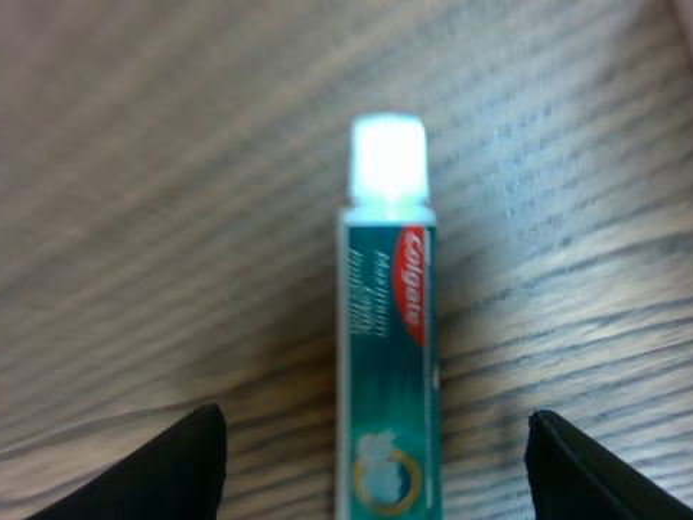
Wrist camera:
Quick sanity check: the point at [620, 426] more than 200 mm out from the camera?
no
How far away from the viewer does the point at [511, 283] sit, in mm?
The point at [511, 283] lies at roughly 112 mm from the camera.
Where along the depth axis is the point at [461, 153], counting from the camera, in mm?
The camera's distance to the point at [461, 153] comes out to 114 mm.
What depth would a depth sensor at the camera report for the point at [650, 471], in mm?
The point at [650, 471] lies at roughly 106 mm from the camera.
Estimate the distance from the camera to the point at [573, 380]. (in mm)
Measured from the camera, the point at [573, 380] is 109 mm away.
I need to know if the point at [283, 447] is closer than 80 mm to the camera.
no
